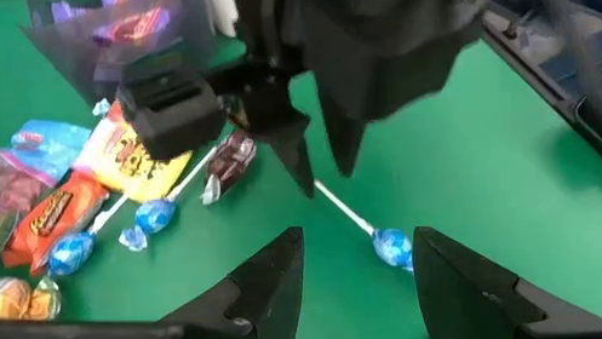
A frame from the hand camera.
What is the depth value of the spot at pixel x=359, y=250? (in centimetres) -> around 24.0 centimetres
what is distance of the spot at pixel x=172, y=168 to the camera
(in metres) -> around 0.276 metres
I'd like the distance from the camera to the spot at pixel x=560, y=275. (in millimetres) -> around 222 millimetres
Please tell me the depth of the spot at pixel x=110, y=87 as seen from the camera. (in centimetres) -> around 32.3 centimetres
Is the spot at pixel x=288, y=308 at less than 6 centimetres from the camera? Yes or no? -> no
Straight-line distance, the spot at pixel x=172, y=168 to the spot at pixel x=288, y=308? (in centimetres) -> around 21.5 centimetres
